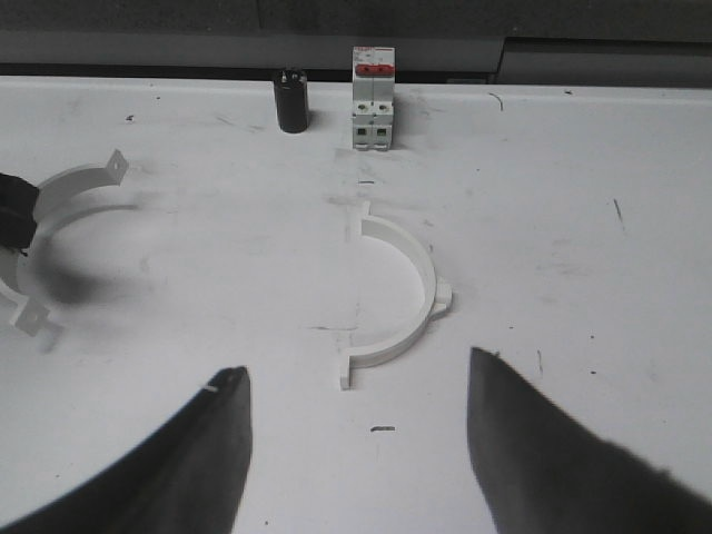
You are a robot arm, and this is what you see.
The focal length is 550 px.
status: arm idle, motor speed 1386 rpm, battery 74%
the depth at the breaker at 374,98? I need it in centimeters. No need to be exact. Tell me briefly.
Close to 47 cm.
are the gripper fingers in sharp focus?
no, they're blurry
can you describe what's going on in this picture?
a scuffed white surface is seen from above, with a thin curved bracket lying near the middle and another curved piece with a black block attached at the left edge. at the back there's a small black cylinder next to a light-coloured switch unit with a red toggle. two dark, blurry gripper fingers reach in from the bottom.
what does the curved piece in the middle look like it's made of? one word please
plastic
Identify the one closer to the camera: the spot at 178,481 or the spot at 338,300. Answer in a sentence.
It's the spot at 178,481.
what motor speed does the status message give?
the motor speed is 1386 rpm.
